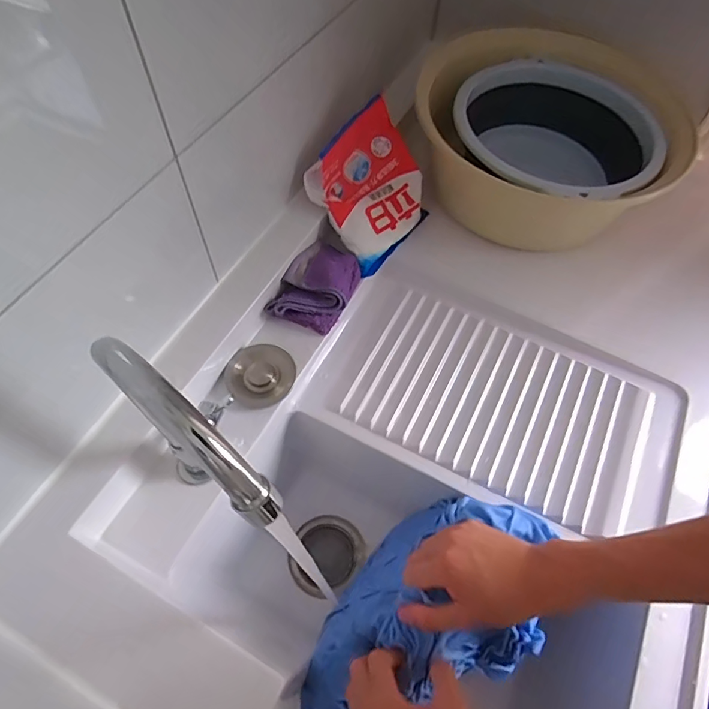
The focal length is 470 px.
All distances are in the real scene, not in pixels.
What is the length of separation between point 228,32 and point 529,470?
1.252 metres

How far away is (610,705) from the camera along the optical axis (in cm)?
59.2

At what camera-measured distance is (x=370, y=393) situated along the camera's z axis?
59.8 centimetres

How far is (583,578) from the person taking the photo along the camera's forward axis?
0.374 meters

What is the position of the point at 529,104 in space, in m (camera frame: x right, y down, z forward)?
(0.285, -0.407, 0.761)

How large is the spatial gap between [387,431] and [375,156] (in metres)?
0.380

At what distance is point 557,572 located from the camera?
38.0 cm

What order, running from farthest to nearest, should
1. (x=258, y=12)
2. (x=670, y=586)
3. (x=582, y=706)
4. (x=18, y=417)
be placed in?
(x=258, y=12) > (x=582, y=706) > (x=18, y=417) > (x=670, y=586)

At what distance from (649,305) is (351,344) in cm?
71.6

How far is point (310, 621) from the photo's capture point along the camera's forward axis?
0.616 metres

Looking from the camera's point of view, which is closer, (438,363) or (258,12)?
(438,363)

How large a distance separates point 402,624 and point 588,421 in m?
0.357

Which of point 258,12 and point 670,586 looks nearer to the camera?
point 670,586

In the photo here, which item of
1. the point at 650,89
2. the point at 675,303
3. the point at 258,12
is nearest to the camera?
the point at 650,89

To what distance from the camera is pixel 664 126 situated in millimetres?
622

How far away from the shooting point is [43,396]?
0.509 meters

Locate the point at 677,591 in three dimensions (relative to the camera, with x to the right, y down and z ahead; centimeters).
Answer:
(24.5, 18.0, 35.5)

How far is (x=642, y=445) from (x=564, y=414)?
108 mm

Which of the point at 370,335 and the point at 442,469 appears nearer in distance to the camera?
the point at 442,469

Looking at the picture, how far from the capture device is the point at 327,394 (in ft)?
1.933

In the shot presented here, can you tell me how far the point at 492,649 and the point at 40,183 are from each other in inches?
33.48

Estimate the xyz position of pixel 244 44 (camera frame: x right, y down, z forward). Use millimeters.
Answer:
(-285, -803, 1212)

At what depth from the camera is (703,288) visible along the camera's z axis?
901 millimetres
